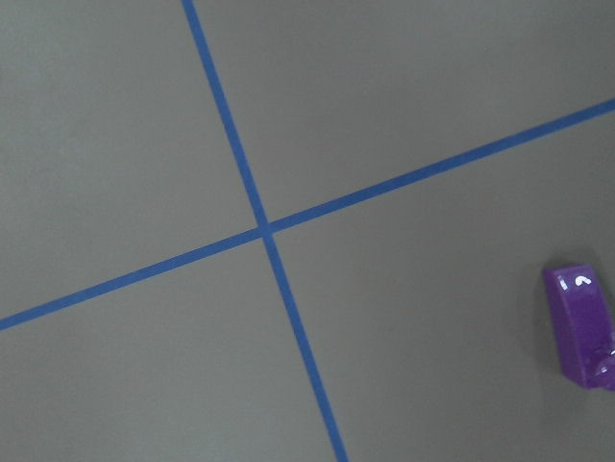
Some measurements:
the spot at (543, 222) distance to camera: 391 millimeters.
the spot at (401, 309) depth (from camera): 399 millimeters.
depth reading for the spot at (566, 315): 364 millimeters.
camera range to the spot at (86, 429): 417 millimeters.
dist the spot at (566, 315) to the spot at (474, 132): 171 millimeters.
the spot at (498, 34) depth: 393 millimeters.
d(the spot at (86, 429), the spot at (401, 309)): 314 millimeters.
